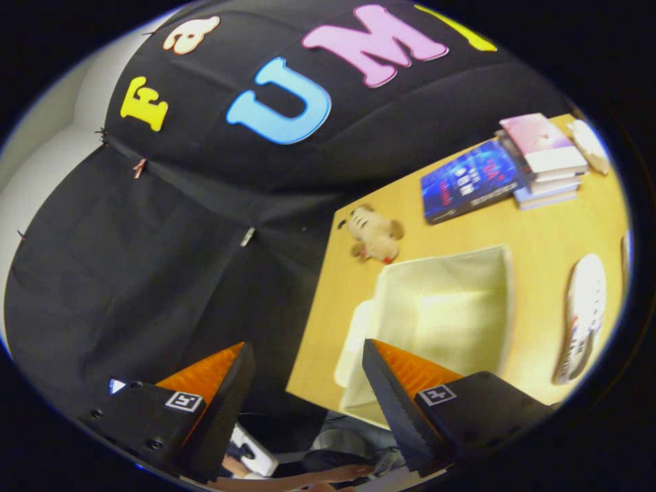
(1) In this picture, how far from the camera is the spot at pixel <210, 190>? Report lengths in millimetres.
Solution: 954 mm or so.
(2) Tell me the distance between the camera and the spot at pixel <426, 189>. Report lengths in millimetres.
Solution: Its depth is about 545 mm.
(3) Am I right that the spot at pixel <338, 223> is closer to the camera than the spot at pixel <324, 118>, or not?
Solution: No.
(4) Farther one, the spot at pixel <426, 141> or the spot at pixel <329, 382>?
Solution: That would be the spot at pixel <426, 141>.
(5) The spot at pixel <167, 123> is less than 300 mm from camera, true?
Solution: No.
